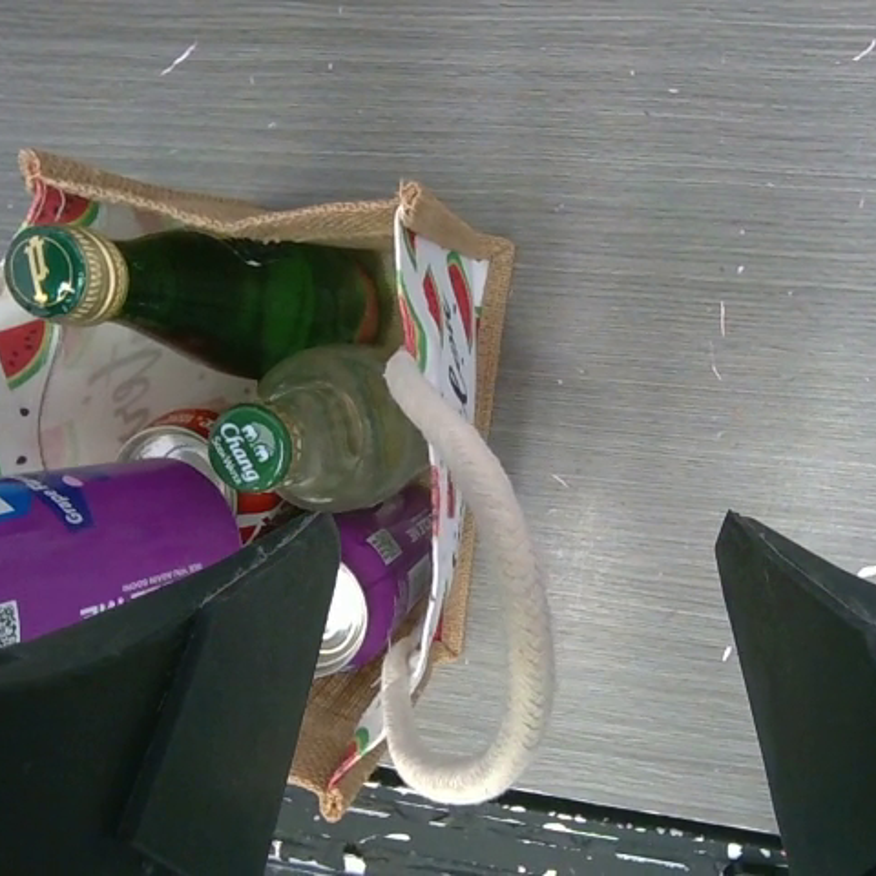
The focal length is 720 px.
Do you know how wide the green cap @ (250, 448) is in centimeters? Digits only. 2.5
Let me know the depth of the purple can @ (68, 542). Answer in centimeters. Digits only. 18.7
